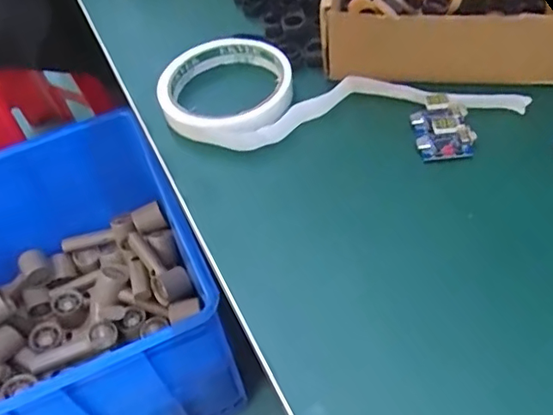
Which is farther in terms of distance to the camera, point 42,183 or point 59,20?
point 42,183

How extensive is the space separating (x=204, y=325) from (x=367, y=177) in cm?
42.8

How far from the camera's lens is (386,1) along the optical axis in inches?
15.38

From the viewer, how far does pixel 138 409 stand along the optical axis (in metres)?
0.774

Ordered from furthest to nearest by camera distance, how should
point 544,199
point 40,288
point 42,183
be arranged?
point 40,288
point 42,183
point 544,199

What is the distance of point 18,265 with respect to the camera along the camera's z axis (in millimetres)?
1037

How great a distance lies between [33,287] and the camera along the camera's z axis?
3.380 feet

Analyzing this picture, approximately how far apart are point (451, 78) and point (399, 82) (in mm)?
33

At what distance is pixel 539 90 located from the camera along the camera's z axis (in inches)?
13.62

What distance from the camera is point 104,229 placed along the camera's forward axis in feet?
3.517

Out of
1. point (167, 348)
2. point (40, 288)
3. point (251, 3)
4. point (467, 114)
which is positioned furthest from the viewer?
point (40, 288)

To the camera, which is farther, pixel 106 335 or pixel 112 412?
pixel 106 335

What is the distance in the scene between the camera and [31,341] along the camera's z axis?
38.07 inches

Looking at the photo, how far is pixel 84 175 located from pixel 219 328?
41.9 centimetres

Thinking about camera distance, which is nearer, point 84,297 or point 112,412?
point 112,412

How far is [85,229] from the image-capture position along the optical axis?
1.056 m

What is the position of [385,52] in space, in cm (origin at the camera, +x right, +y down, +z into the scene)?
(6.9, -9.8, 34.3)

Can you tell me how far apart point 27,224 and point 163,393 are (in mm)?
431

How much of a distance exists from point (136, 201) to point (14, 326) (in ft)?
1.028

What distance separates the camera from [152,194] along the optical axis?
1.048 m

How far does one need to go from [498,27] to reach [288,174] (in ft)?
0.512

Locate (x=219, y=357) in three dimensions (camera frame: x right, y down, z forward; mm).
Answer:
(-84, 221, 794)

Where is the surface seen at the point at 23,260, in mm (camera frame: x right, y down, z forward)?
(-484, 101, 1038)
